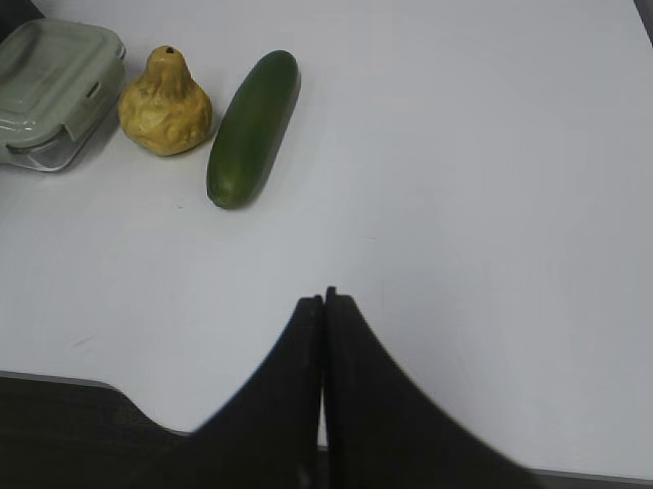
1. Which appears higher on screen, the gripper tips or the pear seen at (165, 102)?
the pear seen at (165, 102)
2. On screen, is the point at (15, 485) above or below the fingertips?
below
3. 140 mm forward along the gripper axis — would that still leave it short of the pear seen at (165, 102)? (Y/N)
Y
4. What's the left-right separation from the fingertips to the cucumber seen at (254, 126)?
51 mm to the left
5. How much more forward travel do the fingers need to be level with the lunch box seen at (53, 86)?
about 318 mm
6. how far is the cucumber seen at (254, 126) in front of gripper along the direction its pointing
about 310 mm
